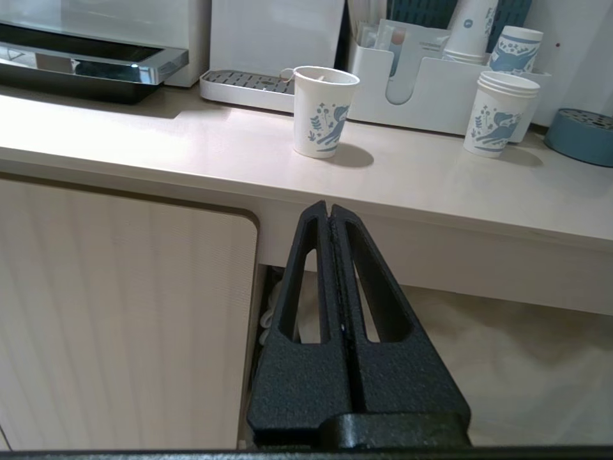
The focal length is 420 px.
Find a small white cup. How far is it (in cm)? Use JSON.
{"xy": [467, 27], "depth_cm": 61.2}
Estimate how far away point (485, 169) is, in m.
0.54
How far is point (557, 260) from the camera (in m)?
0.44
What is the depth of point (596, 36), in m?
0.62
